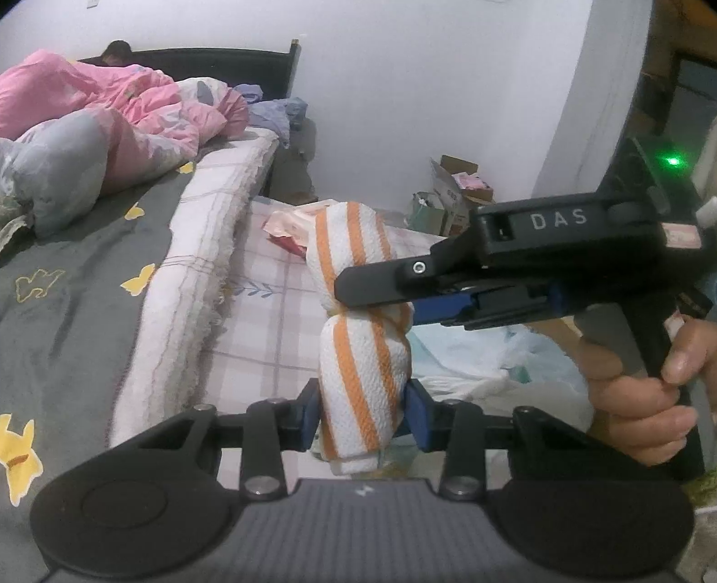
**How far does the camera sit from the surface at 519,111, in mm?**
Maybe 1613 mm.

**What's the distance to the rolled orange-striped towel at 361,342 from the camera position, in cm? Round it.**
Depth: 14 cm.

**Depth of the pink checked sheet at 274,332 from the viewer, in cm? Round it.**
38 cm, roughly.

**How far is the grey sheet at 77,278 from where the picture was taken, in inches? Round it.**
Depth: 11 in.

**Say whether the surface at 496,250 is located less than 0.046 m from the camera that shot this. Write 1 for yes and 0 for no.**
0

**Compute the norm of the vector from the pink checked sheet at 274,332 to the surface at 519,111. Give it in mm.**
My estimate is 1948 mm.

